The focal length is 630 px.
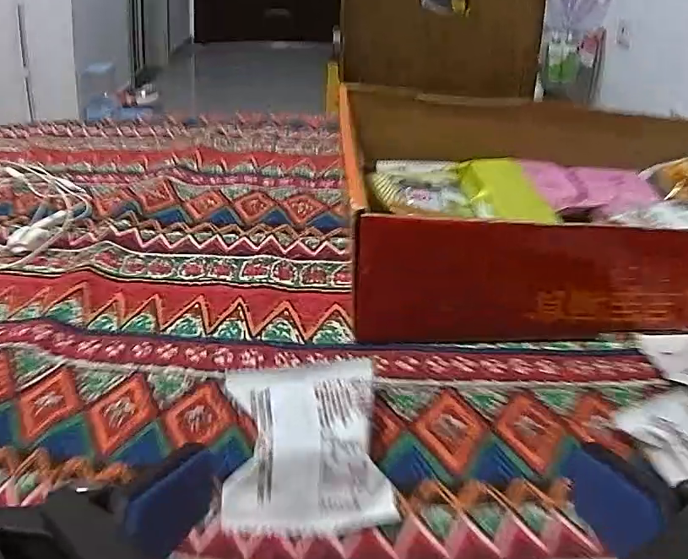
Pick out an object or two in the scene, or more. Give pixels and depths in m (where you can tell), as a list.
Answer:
- patterned tablecloth (62, 325): 0.310 m
- green pack (497, 190): 0.388 m
- white snack packet (311, 456): 0.222 m
- red cardboard box (603, 283): 0.295 m
- white cable (29, 235)

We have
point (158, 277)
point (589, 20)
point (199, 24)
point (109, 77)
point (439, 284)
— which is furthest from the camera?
point (199, 24)

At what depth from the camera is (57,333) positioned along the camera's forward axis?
0.30 m

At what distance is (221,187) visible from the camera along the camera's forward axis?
1.522 feet

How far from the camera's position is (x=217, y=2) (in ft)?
14.14

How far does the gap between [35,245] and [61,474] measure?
201mm

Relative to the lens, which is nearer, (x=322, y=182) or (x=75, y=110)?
(x=322, y=182)

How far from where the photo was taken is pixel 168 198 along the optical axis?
17.30 inches

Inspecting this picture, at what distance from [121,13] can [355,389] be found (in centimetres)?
330.9

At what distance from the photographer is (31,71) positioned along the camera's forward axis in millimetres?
2438

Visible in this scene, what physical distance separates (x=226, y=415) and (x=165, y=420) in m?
0.03

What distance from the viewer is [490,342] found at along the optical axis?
1.032 feet

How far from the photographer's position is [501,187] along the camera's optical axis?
1.282ft

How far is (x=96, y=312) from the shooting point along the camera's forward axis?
322 mm

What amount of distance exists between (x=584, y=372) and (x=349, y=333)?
0.12 metres

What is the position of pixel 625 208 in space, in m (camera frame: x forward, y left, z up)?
(0.429, -0.206, 0.053)

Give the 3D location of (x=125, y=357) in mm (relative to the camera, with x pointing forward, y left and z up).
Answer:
(293, 107, -37)

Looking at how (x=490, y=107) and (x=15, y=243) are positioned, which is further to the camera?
(x=490, y=107)
